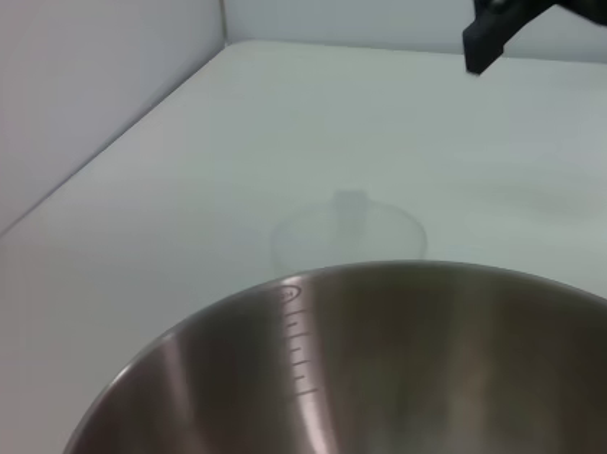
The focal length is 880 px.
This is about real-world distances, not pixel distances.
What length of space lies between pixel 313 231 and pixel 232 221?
55 mm

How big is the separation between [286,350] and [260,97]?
1.358ft

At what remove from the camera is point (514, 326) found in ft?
1.164

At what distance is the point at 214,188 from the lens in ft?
1.981

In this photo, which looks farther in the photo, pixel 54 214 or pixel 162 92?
pixel 162 92

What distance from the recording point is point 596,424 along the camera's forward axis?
338 mm

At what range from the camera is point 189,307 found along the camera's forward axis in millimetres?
488

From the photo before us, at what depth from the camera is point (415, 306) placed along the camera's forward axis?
0.362 metres

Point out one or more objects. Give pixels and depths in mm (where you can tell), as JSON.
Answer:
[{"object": "faint transparent cup", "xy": [345, 231]}, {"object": "bowl", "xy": [339, 408], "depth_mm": 365}]

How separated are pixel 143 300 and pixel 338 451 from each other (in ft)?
0.575

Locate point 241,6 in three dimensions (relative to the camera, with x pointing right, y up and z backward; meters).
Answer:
(-0.059, 0.210, -0.837)

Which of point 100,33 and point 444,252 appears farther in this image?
point 100,33

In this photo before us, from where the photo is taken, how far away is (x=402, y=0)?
30.94 inches

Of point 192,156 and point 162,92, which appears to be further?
point 162,92

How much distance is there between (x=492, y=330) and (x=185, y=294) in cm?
20.1

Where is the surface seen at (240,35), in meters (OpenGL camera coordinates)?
(-0.061, 0.186, -0.854)

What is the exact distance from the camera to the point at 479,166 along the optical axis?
608mm

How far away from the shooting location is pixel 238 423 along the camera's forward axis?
0.343 meters
